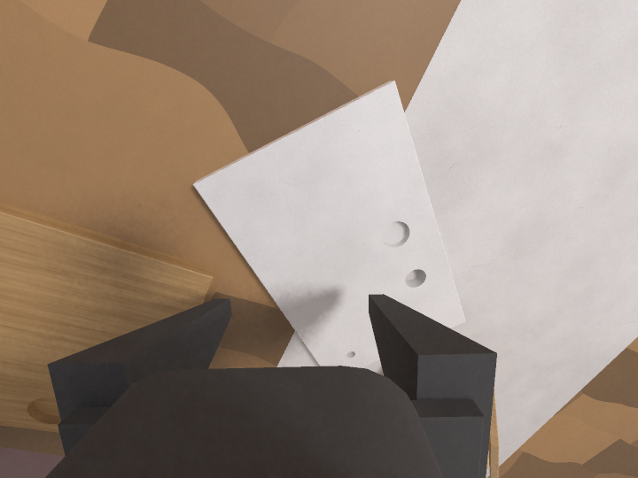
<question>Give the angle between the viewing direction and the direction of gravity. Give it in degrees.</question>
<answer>27 degrees.</answer>
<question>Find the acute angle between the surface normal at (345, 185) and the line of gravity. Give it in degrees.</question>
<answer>0 degrees.</answer>
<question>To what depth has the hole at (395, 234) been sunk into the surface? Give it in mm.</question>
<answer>4 mm.</answer>
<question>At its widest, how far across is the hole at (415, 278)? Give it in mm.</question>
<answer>13 mm.</answer>
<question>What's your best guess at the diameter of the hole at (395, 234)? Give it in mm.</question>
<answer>16 mm.</answer>
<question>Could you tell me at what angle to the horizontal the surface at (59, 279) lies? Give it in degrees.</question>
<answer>0 degrees.</answer>
